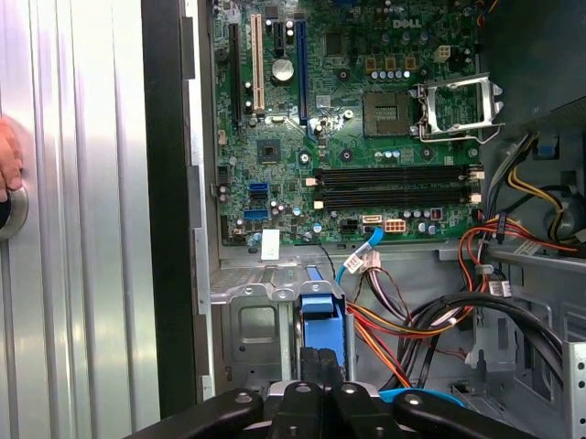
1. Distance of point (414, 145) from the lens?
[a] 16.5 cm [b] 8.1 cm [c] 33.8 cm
[c]
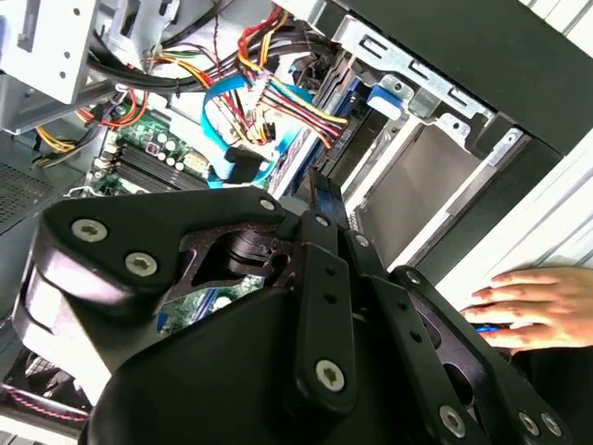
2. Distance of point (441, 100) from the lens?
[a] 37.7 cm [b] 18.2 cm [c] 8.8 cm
[b]
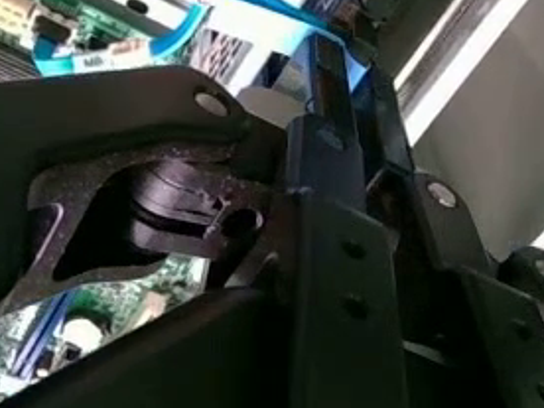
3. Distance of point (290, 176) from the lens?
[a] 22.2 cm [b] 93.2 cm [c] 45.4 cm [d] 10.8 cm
[d]
